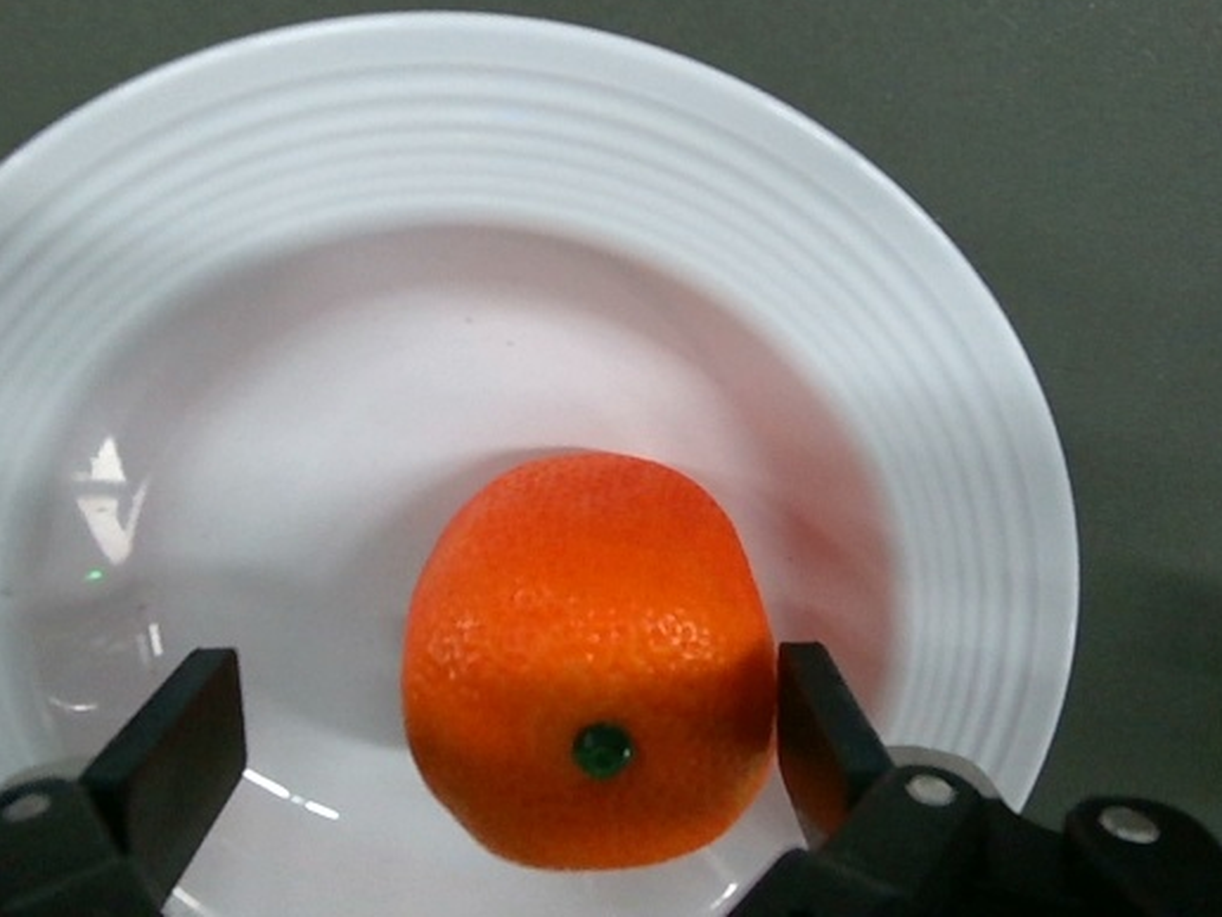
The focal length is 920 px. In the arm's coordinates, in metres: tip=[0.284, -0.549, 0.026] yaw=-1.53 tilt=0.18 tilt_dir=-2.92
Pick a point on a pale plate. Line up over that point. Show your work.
Pale plate: pixel (467, 133)
Going straight down, the gripper lands at: (513, 705)
Gap right in the image ≈ -0.004 m
Gap up in the image ≈ 0.099 m
Image right, in the arm's axes = (cos(yaw), sin(yaw)) = (cos(-1.53), sin(-1.53)) = (0.041, -0.999)
Image up, in the arm's axes = (-sin(yaw), cos(yaw)) = (0.999, 0.041)
Move = gap right × image right + gap up × image up = -0.004 × (0.041, -0.999) + 0.099 × (0.999, 0.041) = (0.099, 0.008) m
Goal = tip + move = (0.284, -0.549) + (0.099, 0.008) = (0.383, -0.541) m
Distance to move = √(0.099² + 0.008²) = 0.099 m
Lined up before the move (within 0.02 m)? 0.099 ≥ 0.02, so no
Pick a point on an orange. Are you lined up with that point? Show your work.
Orange: pixel (588, 693)
Going straight down, the gripper lands at: (513, 705)
Gap right in the image ≈ 0.013 m
Gap up in the image ≈ 0.021 m
Image right, in the arm's axes = (cos(yaw), sin(yaw)) = (cos(-1.53), sin(-1.53)) = (0.041, -0.999)
Image up, in the arm's axes = (-sin(yaw), cos(yaw)) = (0.999, 0.041)
Move = gap right × image right + gap up × image up = 0.013 × (0.041, -0.999) + 0.021 × (0.999, 0.041) = (0.022, -0.012) m
Goal = tip + move = (0.284, -0.549) + (0.022, -0.012) = (0.306, -0.561) m
Distance to move = √(0.022² + (-0.012)²) = 0.025 m
Lined up (within 0.02 m)? 0.025 ≥ 0.02, so no
